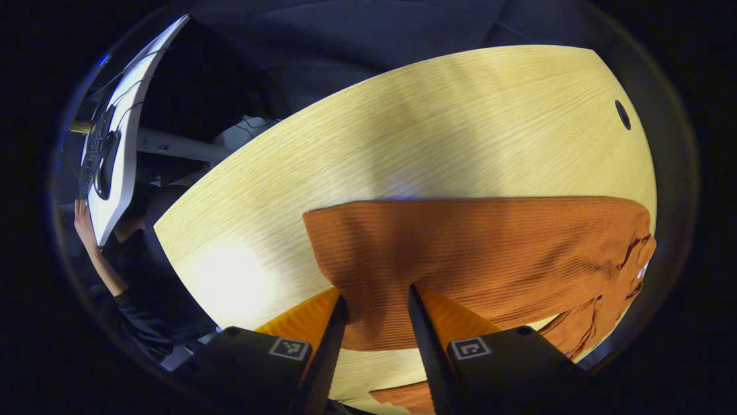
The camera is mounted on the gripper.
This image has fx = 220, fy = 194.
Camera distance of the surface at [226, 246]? 13.8 cm.
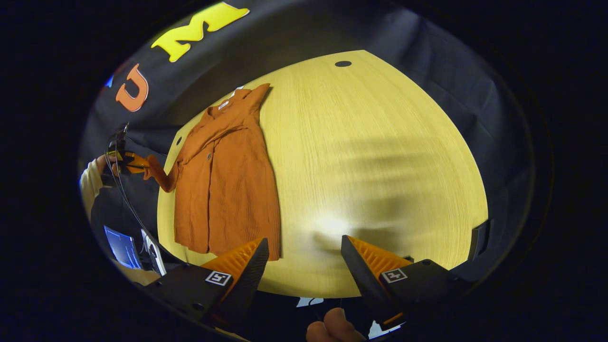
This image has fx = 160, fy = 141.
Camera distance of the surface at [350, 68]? 33.9 cm.
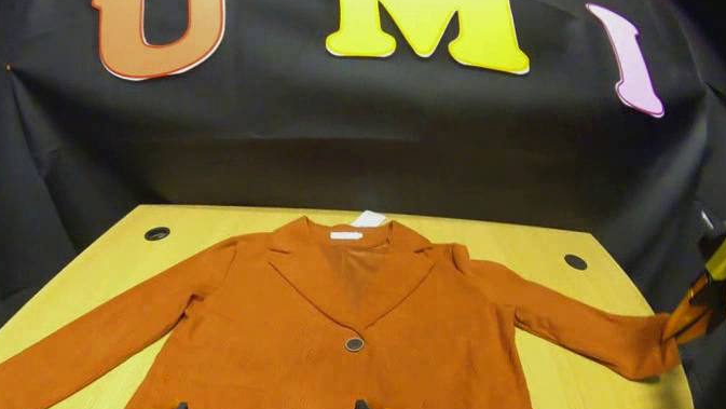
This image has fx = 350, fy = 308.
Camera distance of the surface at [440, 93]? 55.5 cm.
